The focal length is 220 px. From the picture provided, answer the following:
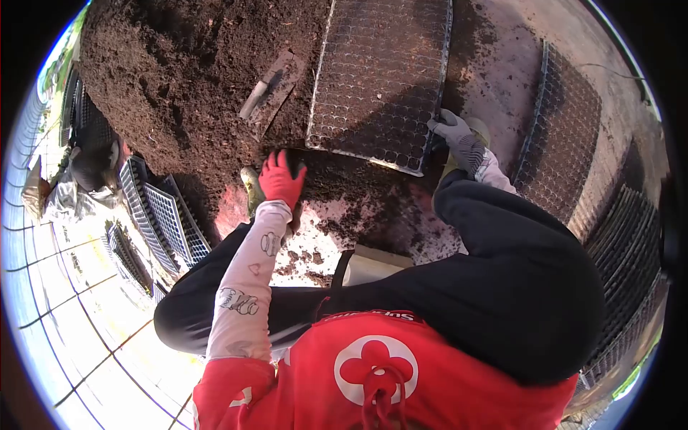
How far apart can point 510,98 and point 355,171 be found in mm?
442

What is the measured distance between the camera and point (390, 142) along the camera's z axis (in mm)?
431

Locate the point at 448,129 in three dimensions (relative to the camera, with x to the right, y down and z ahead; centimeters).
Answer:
(19.9, -18.0, 33.8)

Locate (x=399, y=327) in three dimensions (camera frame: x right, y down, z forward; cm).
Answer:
(5.8, 9.8, 19.5)

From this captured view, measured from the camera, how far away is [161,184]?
62.1 cm

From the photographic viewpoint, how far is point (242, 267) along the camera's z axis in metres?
0.319

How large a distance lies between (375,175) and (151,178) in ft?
2.811

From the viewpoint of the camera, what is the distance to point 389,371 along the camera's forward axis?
0.167 metres

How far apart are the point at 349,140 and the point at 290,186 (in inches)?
6.57

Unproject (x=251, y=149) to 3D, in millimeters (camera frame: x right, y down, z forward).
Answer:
(-247, -218, 549)

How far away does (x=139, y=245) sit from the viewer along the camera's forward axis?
1.051 meters

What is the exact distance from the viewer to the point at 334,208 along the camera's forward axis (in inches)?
23.04

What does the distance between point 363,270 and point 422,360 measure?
0.311m

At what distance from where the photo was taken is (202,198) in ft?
2.152

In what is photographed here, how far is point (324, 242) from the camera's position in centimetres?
64.1

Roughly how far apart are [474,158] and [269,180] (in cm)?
42.1

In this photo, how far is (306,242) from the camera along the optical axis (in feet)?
2.152
